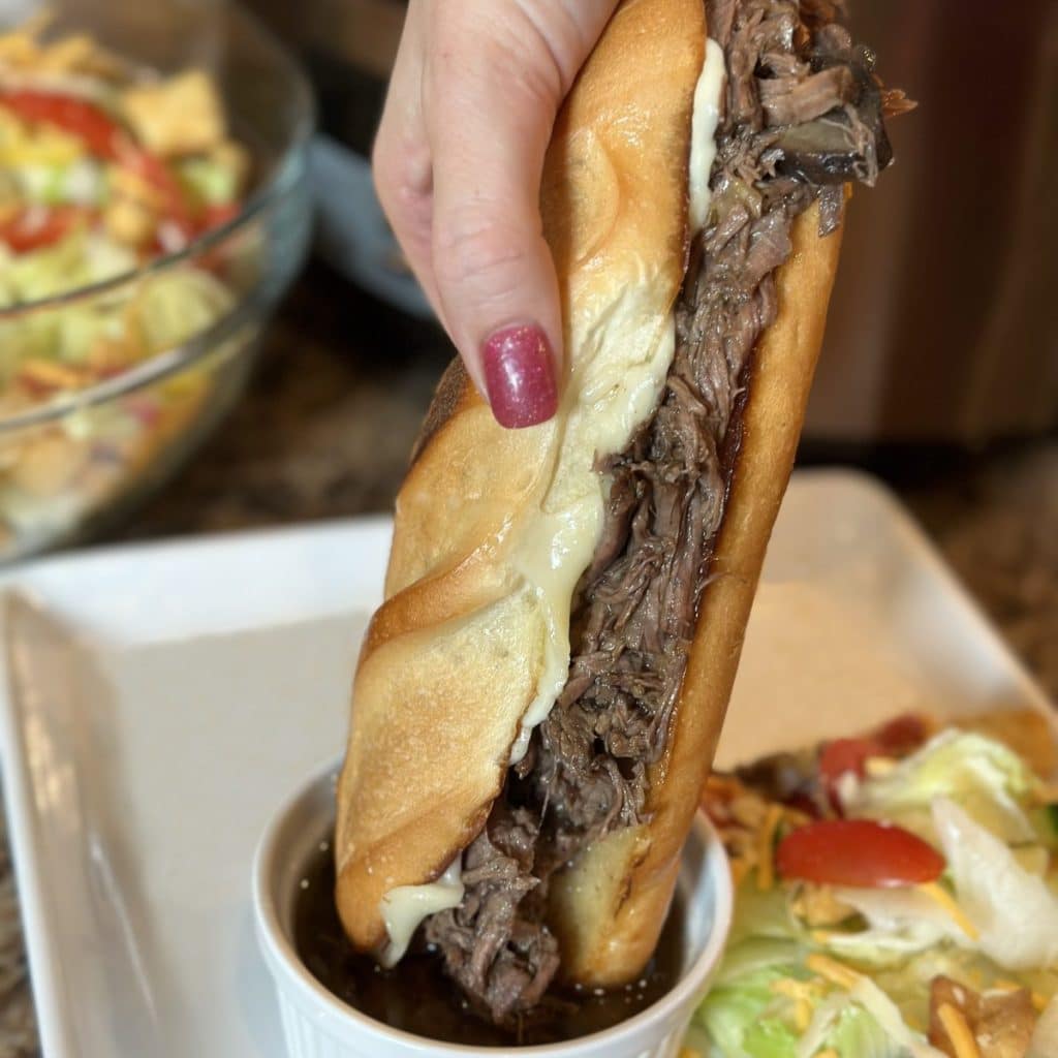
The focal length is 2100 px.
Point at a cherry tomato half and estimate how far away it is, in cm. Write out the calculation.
Location: (858, 854)
Endpoints: (778, 850), (942, 862)
Apparent size = sqrt((942 - 778)^2 + (862 - 850)^2) = 164 px
Real size: about 2.7 cm
Depth = focal length * real size / apparent size = 2100 * 2.7 / 164 = 34.6 cm
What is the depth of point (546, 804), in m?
0.301
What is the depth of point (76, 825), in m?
0.362
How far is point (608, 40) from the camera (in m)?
0.274
